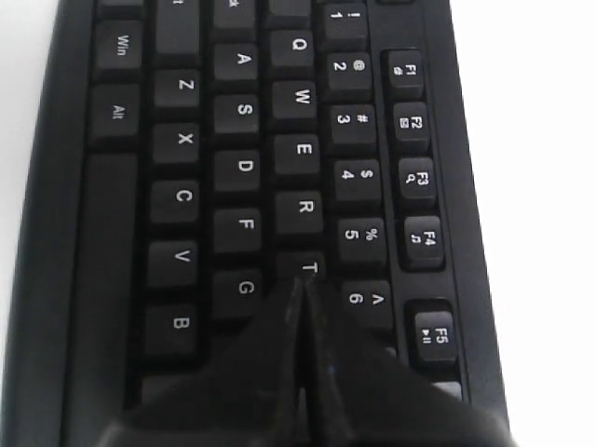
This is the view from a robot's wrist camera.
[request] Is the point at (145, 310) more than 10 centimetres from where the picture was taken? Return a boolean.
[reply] True
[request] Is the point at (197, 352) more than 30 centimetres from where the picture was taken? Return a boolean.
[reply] False
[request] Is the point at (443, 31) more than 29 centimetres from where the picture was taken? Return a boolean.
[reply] False
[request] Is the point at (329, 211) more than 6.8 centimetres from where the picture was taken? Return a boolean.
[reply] True
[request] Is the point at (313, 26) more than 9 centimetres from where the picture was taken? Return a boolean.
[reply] True
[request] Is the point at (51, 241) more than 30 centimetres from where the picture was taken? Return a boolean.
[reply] False
